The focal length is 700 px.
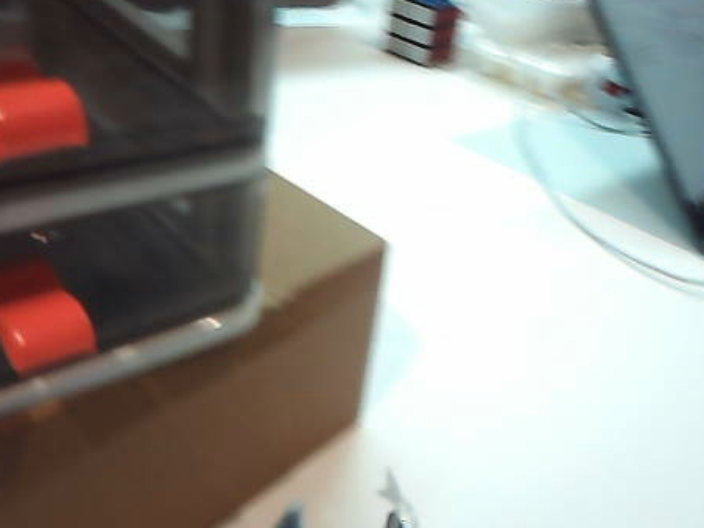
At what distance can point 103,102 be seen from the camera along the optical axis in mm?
158

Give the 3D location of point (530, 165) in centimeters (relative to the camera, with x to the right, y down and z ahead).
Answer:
(14.7, -8.1, 57.4)

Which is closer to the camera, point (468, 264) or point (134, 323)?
point (134, 323)

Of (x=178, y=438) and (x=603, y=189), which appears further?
(x=603, y=189)

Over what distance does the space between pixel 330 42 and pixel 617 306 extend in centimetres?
48.4

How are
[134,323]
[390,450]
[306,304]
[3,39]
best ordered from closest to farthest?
[3,39] → [134,323] → [306,304] → [390,450]

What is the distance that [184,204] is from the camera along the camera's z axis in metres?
0.187

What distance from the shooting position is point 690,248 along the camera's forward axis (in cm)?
49.1

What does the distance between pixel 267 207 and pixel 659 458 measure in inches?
8.20

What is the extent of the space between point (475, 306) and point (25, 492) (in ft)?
0.859

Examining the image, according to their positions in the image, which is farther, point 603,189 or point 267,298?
point 603,189

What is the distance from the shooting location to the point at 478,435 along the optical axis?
31.5cm

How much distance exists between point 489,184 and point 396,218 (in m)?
0.105

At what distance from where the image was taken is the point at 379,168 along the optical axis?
1.735ft

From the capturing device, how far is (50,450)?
186 millimetres

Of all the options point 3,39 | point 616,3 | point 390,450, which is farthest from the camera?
point 616,3

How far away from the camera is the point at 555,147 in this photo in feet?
2.020

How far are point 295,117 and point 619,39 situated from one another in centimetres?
26.1

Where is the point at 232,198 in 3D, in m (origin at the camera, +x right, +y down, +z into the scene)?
(-0.032, -0.018, 0.194)

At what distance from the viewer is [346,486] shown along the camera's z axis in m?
0.283

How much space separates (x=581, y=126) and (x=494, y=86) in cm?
11.3

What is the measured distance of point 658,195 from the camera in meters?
0.561

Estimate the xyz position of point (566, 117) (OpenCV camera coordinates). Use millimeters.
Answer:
(213, -146, 688)
